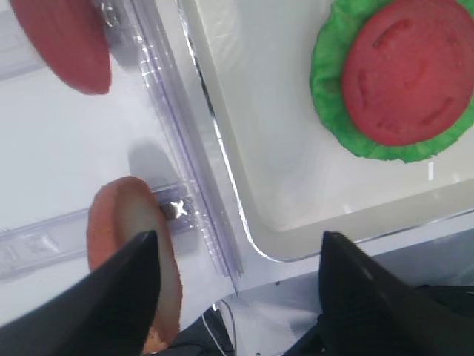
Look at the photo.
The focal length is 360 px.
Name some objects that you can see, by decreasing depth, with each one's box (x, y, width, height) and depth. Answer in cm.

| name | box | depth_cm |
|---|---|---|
| white tray | [181, 0, 293, 260] | 26.0 |
| white tray | [0, 0, 236, 329] | 23.5 |
| red toy tomato slice | [342, 0, 132, 146] | 20.4 |
| green toy lettuce | [310, 0, 164, 162] | 20.2 |
| red plastic toy food | [87, 177, 95, 176] | 19.1 |
| red plastic toy food | [10, 0, 101, 94] | 15.2 |

